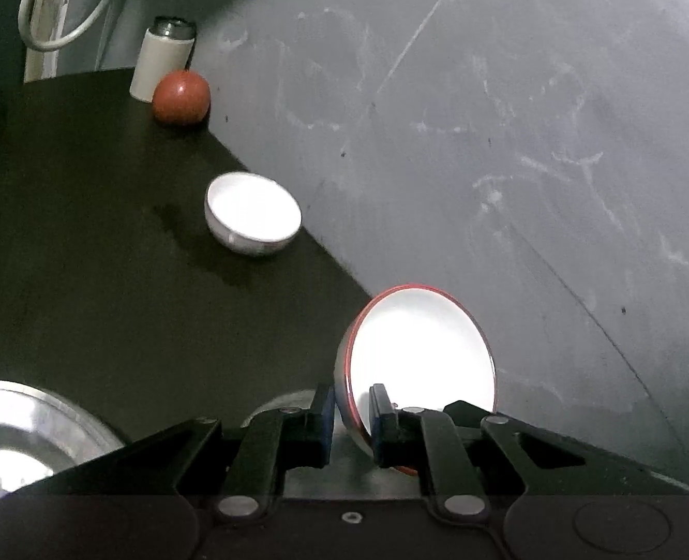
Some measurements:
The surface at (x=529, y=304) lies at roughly 30 cm from the camera.
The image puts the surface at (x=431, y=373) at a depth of 19 cm.
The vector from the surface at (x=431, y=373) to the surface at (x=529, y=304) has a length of 16 cm.
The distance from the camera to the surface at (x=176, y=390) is 23 cm.
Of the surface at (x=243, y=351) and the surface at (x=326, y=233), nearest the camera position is the surface at (x=243, y=351).
